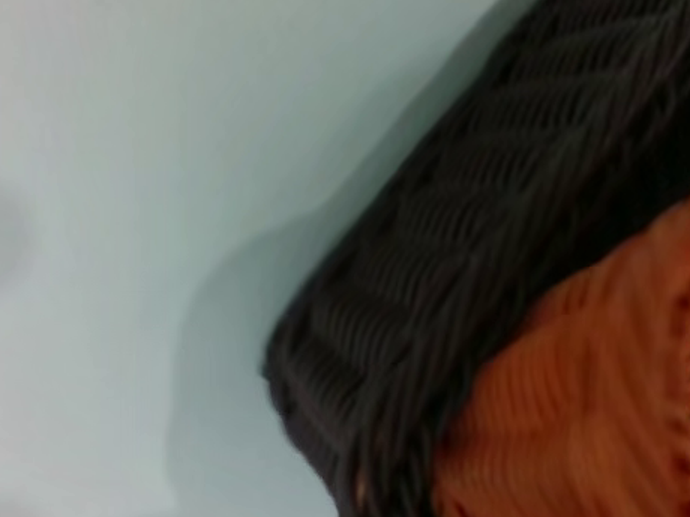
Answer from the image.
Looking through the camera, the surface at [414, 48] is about 29.5 centimetres away.
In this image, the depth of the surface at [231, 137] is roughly 26.1 centimetres.
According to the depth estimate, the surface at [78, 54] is 22.6 centimetres from the camera.
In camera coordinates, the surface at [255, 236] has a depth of 27.6 centimetres.
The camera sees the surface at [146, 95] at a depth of 24.1 centimetres.
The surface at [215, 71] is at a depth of 25.2 centimetres.
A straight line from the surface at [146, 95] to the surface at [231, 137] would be 2.9 centimetres long.
